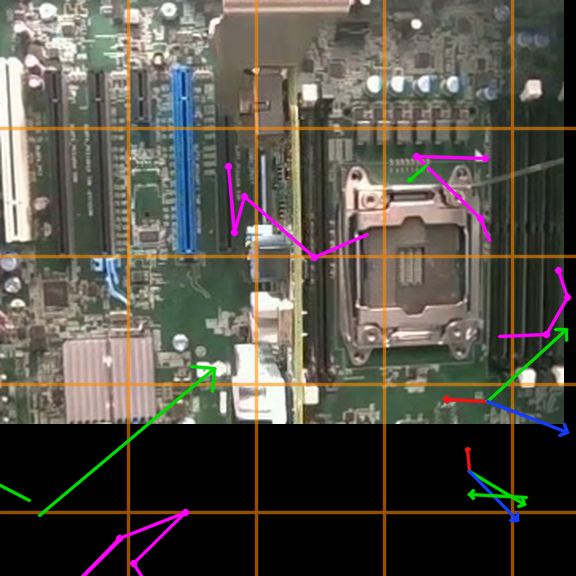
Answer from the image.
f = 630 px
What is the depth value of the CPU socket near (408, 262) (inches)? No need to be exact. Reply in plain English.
13in from the camera.
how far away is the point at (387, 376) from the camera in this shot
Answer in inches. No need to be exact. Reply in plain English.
Around 13in.
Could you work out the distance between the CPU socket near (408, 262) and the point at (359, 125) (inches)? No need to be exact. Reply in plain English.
Just about 3in.
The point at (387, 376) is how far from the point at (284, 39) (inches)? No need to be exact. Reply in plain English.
About 9in apart.
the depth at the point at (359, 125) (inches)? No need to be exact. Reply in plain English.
It's 13in away.
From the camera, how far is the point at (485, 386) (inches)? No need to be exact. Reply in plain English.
I'd estimate 13in.
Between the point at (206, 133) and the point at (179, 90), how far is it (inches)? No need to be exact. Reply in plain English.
My estimate is 1in.
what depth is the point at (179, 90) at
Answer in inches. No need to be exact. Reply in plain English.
It's 12in away.
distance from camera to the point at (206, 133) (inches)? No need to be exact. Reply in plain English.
Looks like 12in.
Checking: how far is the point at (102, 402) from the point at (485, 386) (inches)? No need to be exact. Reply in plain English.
Roughly 8in.
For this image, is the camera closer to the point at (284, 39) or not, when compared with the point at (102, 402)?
Yes
